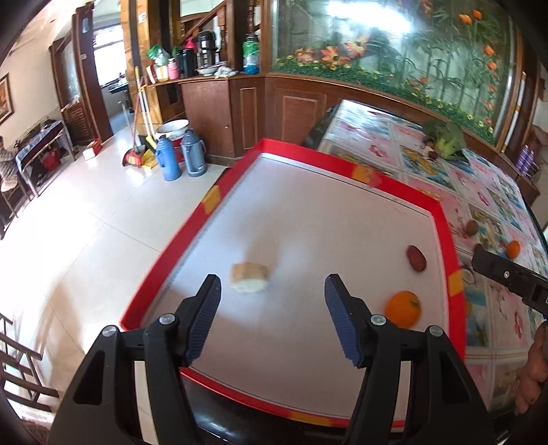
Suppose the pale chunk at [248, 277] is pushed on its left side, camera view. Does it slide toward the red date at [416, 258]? Yes
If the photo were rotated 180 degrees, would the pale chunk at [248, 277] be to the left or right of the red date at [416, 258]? Right
